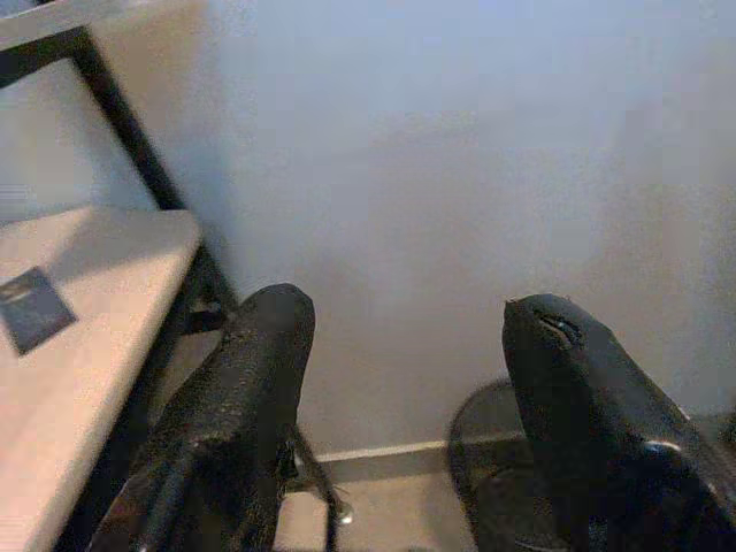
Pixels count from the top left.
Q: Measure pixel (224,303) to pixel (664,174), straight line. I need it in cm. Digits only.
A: 52.0
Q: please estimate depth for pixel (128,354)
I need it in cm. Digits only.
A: 34.7
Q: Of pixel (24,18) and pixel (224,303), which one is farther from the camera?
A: pixel (224,303)
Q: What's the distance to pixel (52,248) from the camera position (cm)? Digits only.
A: 47.2
